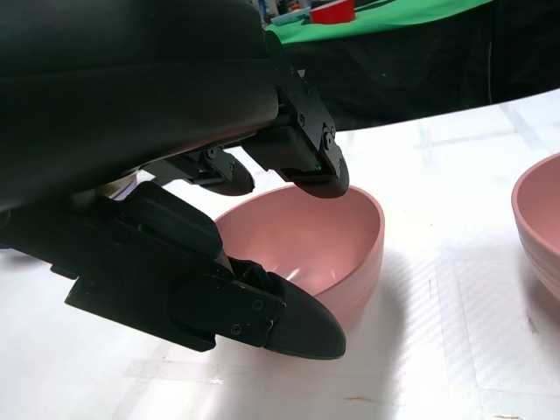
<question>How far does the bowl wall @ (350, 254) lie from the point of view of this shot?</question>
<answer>22.6 cm</answer>
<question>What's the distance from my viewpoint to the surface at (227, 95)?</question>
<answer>7.6 cm</answer>
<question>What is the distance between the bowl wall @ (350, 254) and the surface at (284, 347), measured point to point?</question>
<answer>13.3 cm</answer>
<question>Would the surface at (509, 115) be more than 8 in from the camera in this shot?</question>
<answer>yes</answer>
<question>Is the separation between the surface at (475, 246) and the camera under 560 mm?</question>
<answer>yes</answer>
